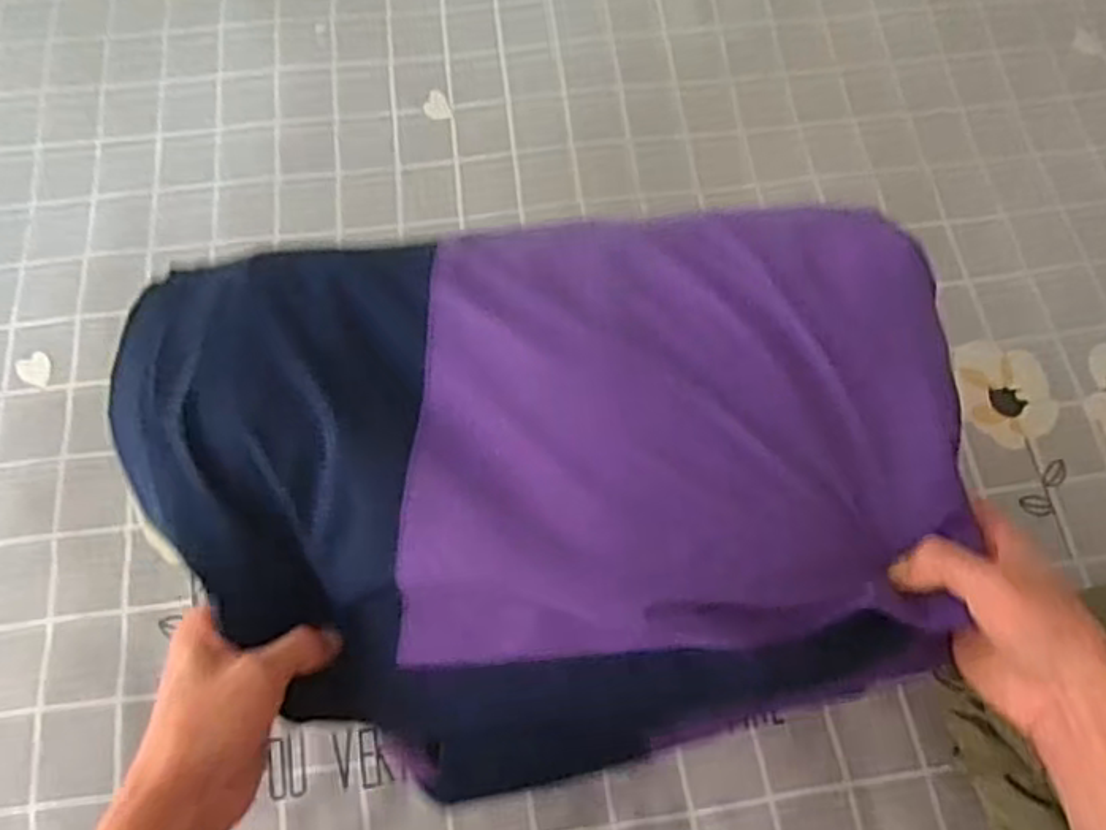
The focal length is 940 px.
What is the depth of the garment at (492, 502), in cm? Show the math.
Endpoints: (136, 508), (962, 431)
Physical size ≈ 41.4 cm
Size in the image = √((962 - 136)² + (508 - 431)²) = 830 px
Distance = focal length × physical size / size in the image = 940 × 41.4 / 830 = 46.9 cm
